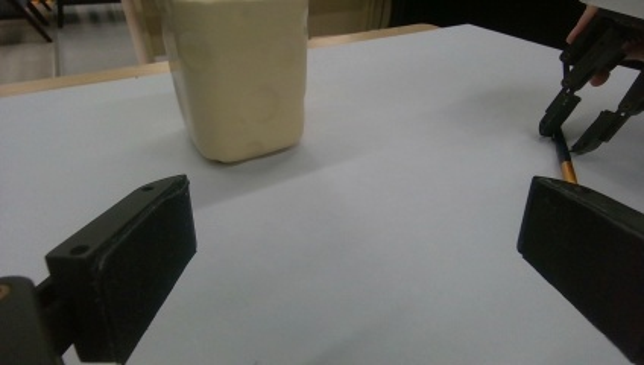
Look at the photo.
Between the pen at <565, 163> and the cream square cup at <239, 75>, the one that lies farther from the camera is the pen.
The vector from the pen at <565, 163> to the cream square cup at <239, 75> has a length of 26.1 cm.
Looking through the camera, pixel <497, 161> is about 27.1 cm away.
